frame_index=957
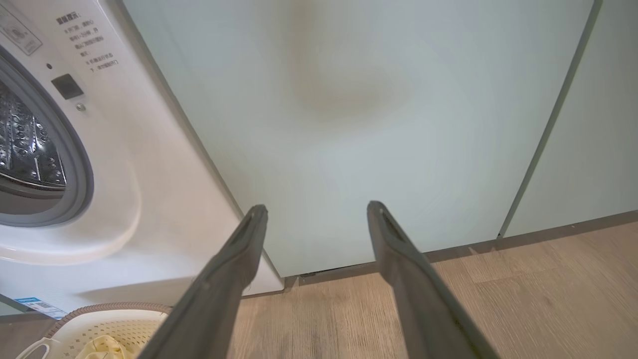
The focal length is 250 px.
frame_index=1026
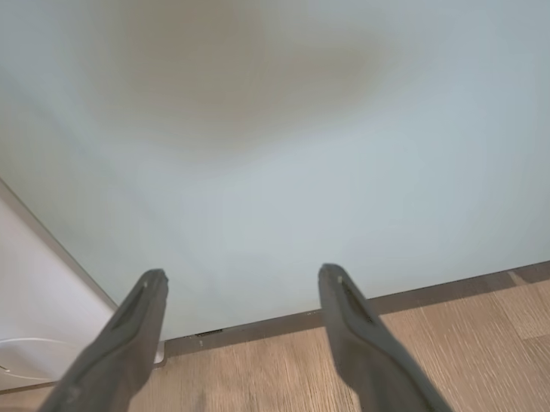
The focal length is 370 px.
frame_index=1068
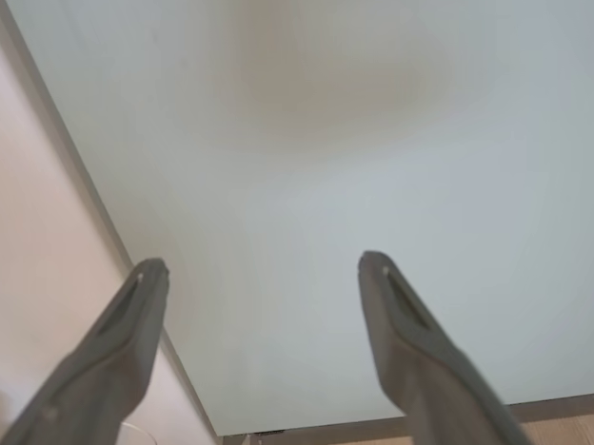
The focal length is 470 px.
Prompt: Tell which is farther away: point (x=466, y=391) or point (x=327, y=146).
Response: Point (x=327, y=146) is further away.

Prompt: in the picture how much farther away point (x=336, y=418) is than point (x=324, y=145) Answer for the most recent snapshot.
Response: 7.4in more distance.

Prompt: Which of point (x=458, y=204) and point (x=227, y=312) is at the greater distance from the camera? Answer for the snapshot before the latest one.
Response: I'd go with point (x=227, y=312).

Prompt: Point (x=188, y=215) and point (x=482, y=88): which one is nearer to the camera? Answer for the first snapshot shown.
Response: The nearer one is point (x=482, y=88).

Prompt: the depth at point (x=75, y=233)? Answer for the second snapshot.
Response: Its depth is about 9.0in.

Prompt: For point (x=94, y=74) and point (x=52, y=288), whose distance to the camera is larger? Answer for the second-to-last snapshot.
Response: Point (x=52, y=288) is deeper.

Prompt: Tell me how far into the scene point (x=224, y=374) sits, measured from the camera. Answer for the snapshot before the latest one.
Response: The camera is 16.1in from point (x=224, y=374).

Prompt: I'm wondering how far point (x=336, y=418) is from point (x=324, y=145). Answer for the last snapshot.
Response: Roughly 11.7in in a straight line.

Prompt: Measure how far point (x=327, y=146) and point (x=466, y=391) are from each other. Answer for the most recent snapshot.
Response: ~8.0in

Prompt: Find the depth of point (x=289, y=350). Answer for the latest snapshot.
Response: It's about 15.0in away.

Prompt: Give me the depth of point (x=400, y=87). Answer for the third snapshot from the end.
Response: 9.9in or so.

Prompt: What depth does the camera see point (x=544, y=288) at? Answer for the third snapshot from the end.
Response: Its depth is about 17.5in.

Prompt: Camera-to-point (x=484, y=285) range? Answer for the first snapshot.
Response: The camera is 18.7in from point (x=484, y=285).

